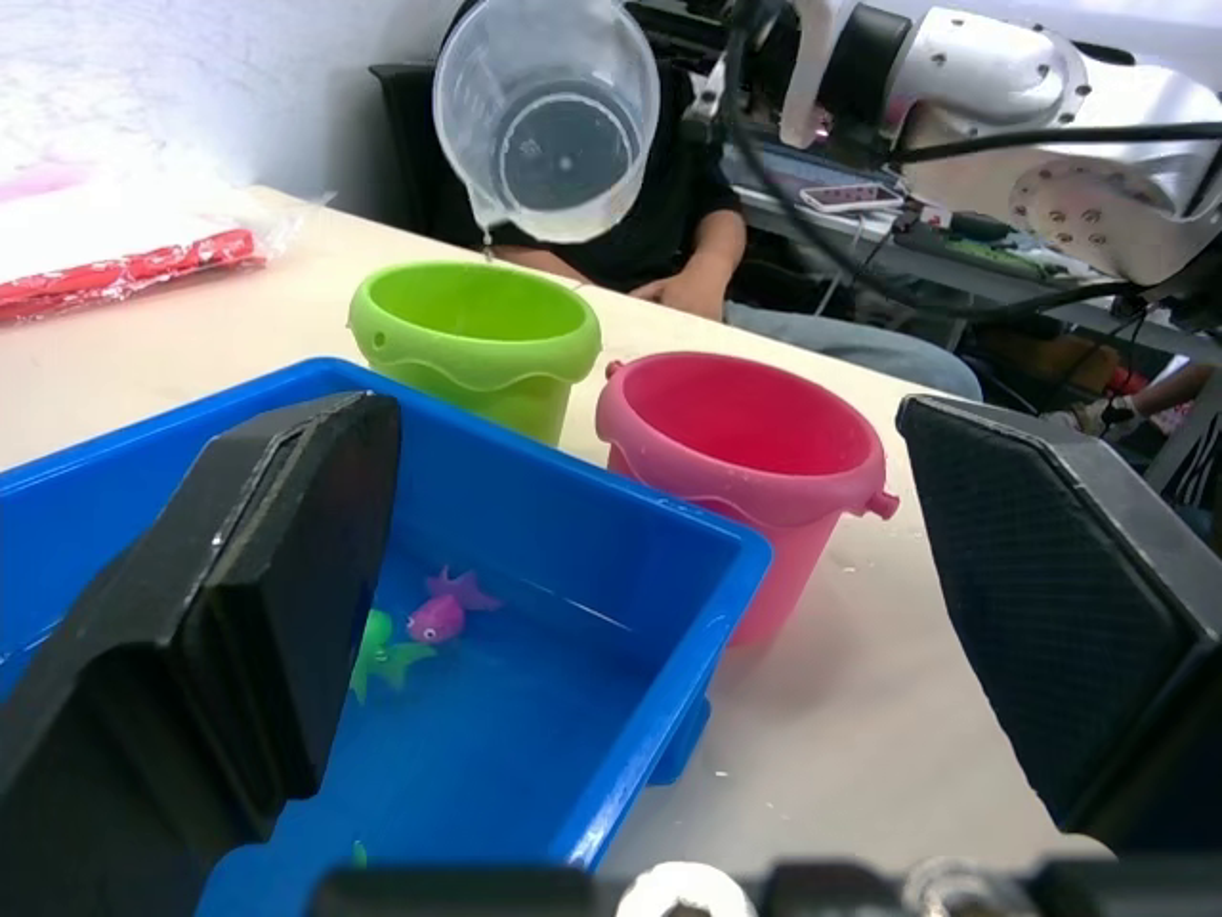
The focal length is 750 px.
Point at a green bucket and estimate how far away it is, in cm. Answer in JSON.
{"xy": [461, 348], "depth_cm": 30.0}
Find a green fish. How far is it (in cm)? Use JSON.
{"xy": [379, 658], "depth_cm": 25.4}
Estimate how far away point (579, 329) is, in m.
0.327
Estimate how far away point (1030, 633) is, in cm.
7.0
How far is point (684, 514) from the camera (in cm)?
24.4
